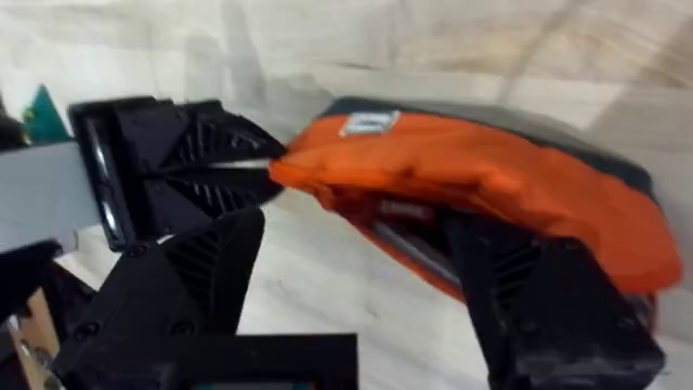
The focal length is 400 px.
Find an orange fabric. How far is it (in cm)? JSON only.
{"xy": [450, 161], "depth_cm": 18.3}
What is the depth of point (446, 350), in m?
0.321
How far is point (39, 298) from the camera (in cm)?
129.1
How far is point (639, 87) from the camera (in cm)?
20.0
